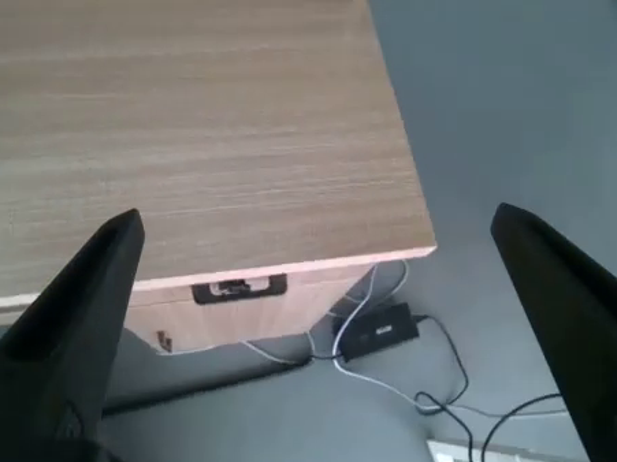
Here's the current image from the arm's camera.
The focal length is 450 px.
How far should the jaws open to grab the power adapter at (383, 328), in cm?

9.6 centimetres

